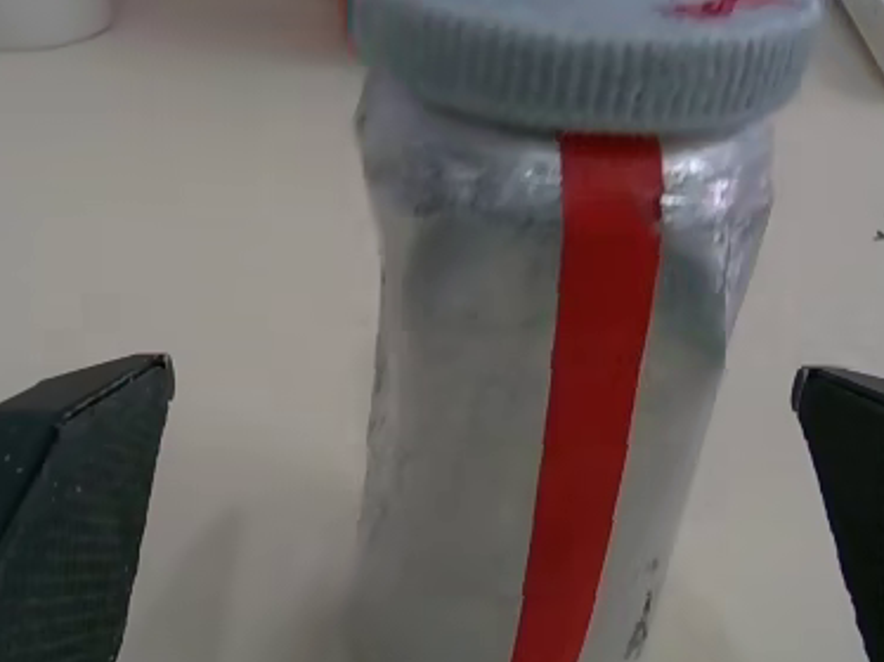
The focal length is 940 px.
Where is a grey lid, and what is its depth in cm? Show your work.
Location: (585, 20)
Edges: (354, 16), (815, 42)
Apparent size = √((815 − 354)² + (42 − 16)²) = 462 px
Real size ≈ 4.3 cm
Distance = focal length × real size / apparent size = 940 × 4.3 / 462 = 8.7 cm
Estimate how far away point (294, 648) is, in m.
0.143
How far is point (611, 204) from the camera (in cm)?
8.4
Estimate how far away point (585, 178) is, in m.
0.083
